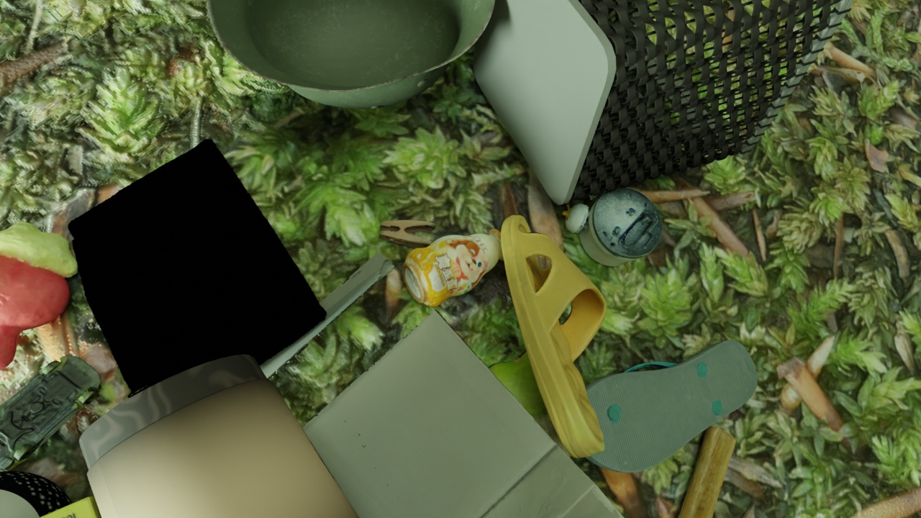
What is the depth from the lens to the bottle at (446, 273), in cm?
68.3
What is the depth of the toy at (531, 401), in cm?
66.9
